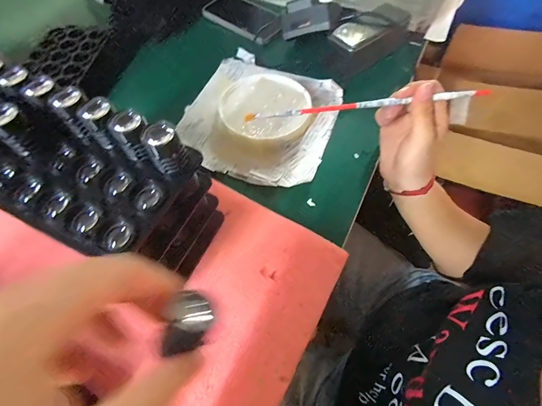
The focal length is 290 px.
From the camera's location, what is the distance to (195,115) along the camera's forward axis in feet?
1.271

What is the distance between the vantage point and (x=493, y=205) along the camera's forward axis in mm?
823

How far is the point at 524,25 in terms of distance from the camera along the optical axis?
968 millimetres

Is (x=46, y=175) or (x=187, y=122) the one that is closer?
(x=46, y=175)

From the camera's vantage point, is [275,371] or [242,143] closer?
[275,371]

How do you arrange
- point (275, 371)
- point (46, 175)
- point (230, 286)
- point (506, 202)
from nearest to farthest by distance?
point (46, 175), point (275, 371), point (230, 286), point (506, 202)

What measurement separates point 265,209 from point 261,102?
0.158 meters

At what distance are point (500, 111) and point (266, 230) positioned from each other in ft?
4.048

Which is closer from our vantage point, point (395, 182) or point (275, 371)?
point (275, 371)

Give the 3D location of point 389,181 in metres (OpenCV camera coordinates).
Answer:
(0.144, -0.027, 0.347)

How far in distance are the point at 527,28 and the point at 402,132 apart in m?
1.098

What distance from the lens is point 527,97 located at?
997mm

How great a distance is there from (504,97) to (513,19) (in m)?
0.250

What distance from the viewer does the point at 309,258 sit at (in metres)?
0.281

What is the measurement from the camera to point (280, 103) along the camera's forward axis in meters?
0.379

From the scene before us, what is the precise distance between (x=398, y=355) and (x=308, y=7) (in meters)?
0.547

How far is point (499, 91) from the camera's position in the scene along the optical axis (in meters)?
1.019

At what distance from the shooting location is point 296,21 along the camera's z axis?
0.404 meters

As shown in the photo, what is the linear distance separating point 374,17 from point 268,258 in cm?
36.7

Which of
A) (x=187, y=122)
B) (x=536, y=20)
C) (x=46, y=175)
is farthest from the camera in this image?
(x=536, y=20)

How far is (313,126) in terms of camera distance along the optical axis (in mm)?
381

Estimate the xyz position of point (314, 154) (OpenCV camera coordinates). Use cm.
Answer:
(5.4, -6.0, 35.4)

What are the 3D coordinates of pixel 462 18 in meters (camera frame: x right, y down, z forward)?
(0.679, -0.654, 1.011)
